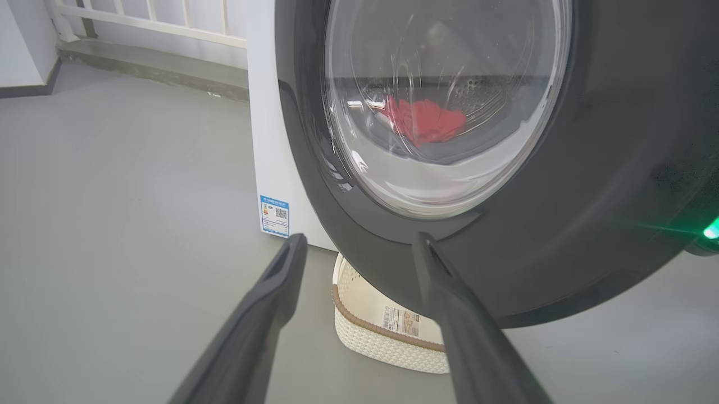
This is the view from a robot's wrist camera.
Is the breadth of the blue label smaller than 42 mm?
no
